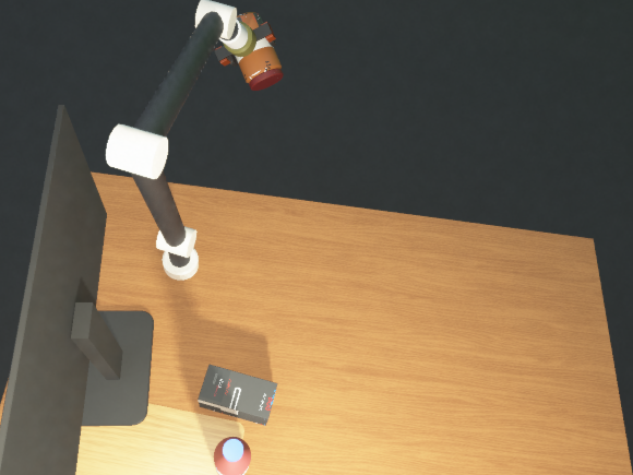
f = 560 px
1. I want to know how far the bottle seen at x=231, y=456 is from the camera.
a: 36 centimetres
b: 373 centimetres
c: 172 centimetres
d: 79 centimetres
d
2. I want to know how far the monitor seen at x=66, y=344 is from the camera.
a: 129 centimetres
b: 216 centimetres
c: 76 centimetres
c
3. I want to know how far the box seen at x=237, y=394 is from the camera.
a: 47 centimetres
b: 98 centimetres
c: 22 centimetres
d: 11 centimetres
b
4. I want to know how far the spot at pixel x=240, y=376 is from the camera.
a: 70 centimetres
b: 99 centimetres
b
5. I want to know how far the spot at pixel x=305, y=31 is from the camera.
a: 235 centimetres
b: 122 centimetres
a
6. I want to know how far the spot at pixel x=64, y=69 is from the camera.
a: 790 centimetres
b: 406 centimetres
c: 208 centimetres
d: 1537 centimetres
c
